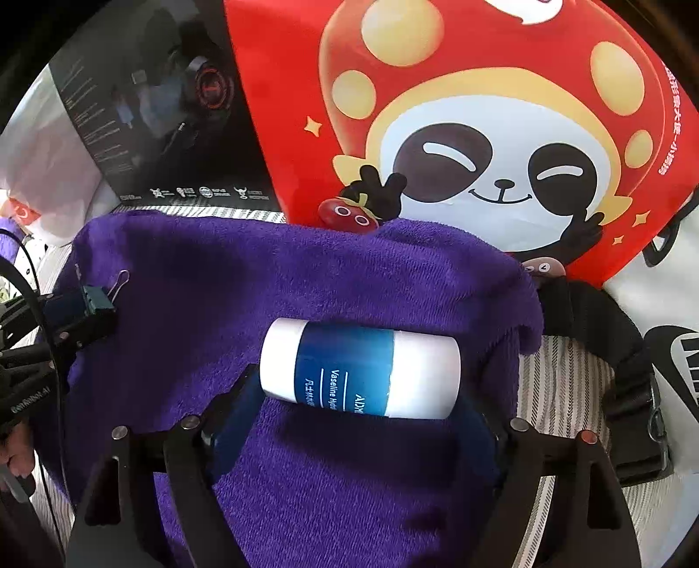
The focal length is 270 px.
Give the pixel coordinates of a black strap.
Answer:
(629,372)

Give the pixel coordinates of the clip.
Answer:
(98, 299)

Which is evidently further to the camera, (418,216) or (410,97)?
(418,216)

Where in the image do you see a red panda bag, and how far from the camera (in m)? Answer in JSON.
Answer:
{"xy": [459, 131], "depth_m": 0.080}

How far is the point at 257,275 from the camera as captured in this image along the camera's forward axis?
137 millimetres

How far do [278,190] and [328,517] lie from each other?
17.0 centimetres

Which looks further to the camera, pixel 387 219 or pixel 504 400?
pixel 387 219

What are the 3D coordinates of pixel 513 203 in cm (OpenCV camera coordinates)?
(7.0, -4.1, 9.8)

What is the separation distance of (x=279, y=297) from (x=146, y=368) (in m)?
0.099

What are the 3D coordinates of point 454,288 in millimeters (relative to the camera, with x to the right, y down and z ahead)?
(43, -3, 110)

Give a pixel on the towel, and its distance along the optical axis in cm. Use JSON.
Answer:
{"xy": [306, 280], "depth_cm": 13.1}

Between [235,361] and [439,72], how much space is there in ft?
0.505

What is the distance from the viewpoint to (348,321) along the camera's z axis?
0.432 ft

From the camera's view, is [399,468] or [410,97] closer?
[410,97]

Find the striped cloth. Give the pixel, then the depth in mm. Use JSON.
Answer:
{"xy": [564, 385], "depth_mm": 120}

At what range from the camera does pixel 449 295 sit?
11.3 centimetres

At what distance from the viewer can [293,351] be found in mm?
95

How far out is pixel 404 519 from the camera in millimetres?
90

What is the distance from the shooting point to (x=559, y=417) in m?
0.111

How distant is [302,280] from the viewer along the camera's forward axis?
13.1 centimetres

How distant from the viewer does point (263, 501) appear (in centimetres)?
9.5

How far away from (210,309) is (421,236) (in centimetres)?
12.0
